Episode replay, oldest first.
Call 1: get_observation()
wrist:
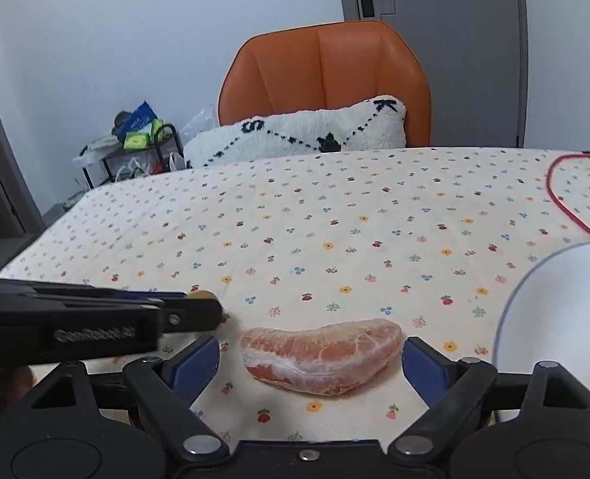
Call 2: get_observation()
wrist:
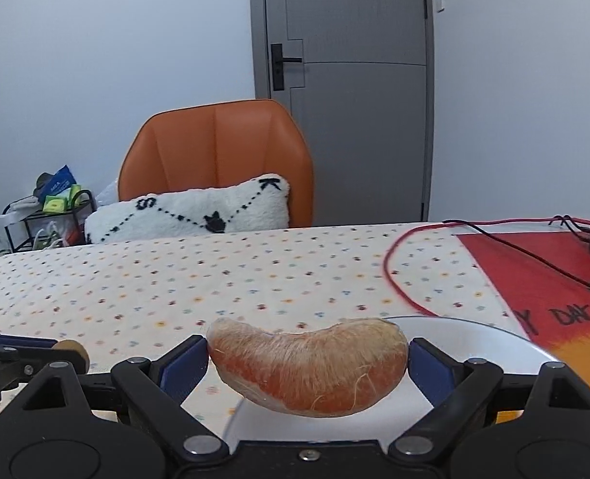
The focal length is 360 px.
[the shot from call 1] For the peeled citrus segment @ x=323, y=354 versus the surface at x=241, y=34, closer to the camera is the peeled citrus segment @ x=323, y=354.
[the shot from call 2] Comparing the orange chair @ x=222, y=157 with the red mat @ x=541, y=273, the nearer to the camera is the red mat.
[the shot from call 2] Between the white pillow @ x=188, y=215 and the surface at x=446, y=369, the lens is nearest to the surface at x=446, y=369.
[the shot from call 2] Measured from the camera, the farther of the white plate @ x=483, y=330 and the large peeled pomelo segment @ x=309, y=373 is the white plate.
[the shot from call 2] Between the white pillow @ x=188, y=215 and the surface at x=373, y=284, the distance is 21.0 in.
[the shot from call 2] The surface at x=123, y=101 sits 64.7 in from the camera.
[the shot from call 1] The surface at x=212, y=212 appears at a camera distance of 14.0 in.
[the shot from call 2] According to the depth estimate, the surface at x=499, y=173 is 42.8 in from the camera.
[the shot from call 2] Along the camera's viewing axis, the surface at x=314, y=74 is 63.3 in out.
